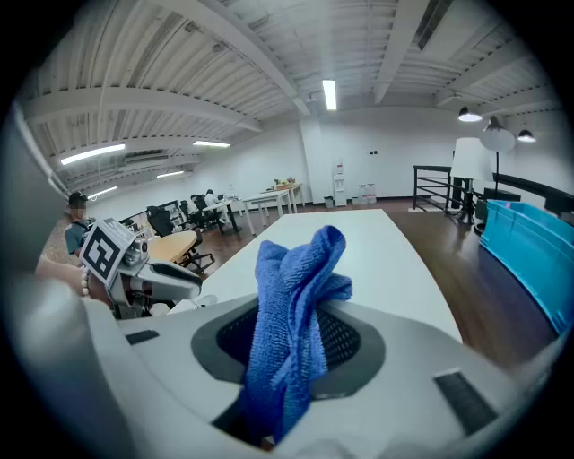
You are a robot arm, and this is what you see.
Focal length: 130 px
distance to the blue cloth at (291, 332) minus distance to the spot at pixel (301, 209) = -3.87 m
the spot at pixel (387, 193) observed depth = 3.19 m
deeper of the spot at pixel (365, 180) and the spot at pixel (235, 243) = the spot at pixel (365, 180)
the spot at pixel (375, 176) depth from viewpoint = 3.15 m
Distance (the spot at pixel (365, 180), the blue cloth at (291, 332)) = 4.08 m
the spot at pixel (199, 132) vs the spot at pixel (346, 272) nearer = the spot at pixel (346, 272)
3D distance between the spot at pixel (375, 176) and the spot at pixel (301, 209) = 2.28 m
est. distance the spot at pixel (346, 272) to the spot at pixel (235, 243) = 2.58 m
